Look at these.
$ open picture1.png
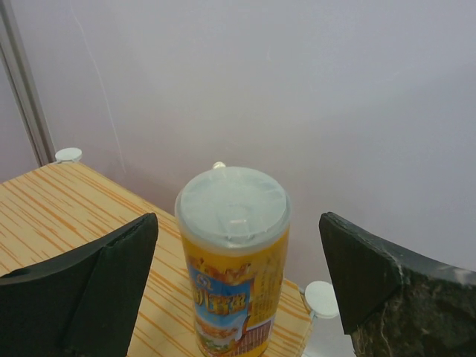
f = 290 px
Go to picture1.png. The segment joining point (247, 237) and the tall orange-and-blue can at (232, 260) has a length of 1.6 centimeters.
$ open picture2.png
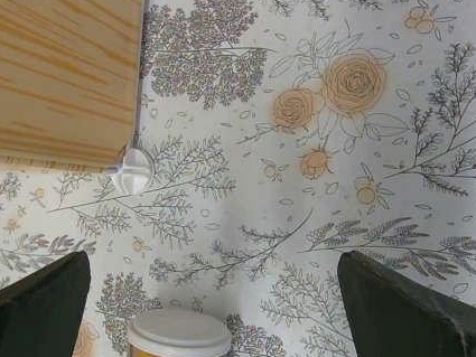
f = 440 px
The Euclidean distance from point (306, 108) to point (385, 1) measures 8.1 centimeters.
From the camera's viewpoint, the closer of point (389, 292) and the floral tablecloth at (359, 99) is point (389, 292).
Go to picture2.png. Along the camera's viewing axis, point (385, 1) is 28.3 centimeters out.
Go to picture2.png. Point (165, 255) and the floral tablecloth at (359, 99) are 17.2 centimeters apart.
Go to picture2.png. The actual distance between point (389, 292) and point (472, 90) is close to 20.2 centimeters.
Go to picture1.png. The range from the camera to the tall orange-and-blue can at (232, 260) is 15.2 centimeters.
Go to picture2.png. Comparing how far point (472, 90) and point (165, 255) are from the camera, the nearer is point (472, 90).
